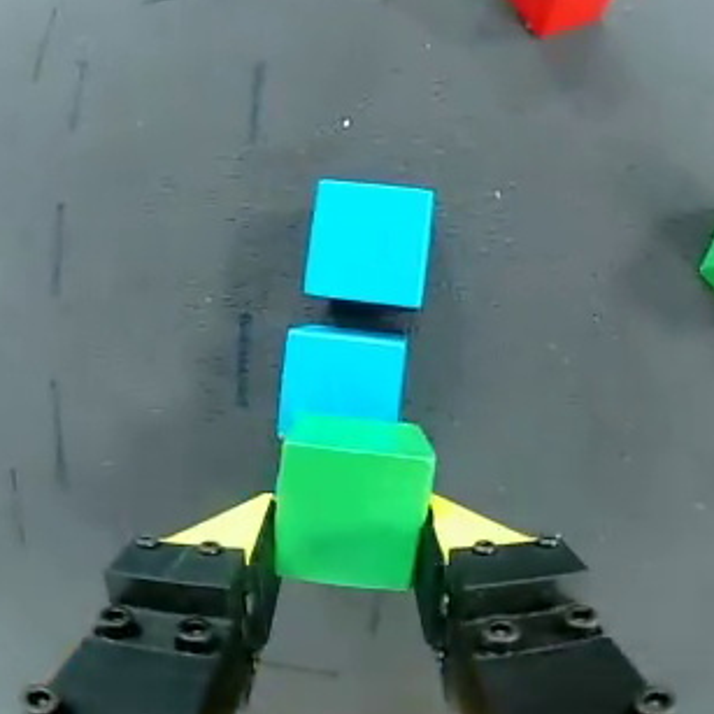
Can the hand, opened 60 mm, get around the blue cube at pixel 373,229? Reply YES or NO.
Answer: YES
